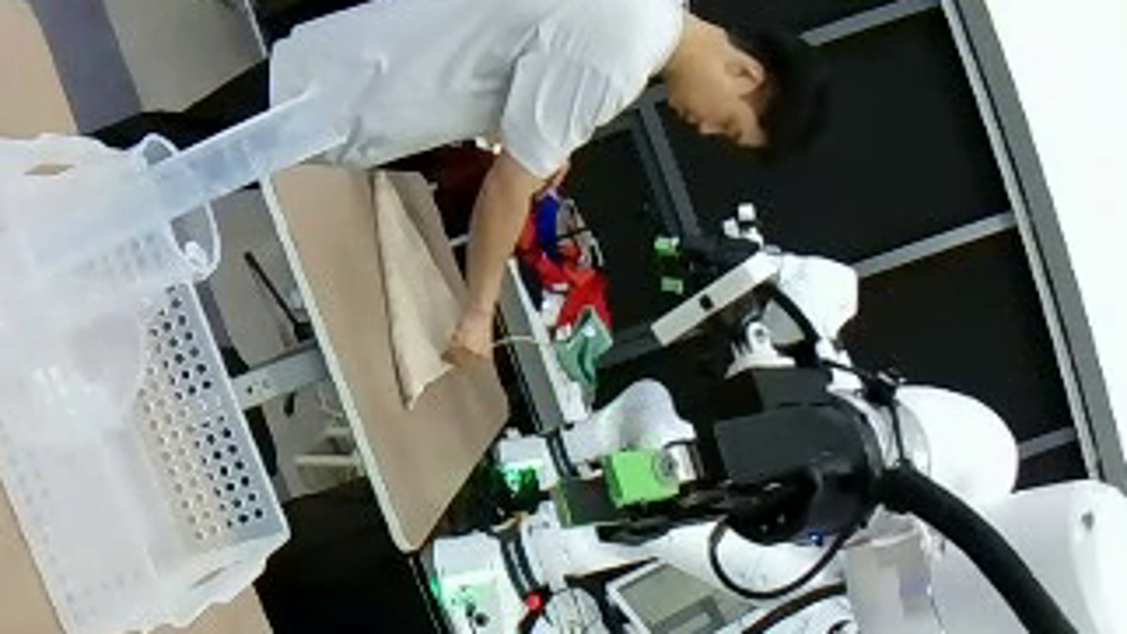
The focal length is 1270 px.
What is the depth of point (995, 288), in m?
4.511
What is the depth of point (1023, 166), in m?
4.118
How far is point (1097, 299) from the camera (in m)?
4.005
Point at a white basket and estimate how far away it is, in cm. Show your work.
Pixel: (85, 348)
Edge pixels: (29, 141), (198, 613)
Apparent span = √((198 - 29)² + (613 - 141)²) = 501 px
Real span ≈ 30.3 cm
Distance = focal length · real span / apparent span = 1270 · 30.3 / 501 = 76.8 cm
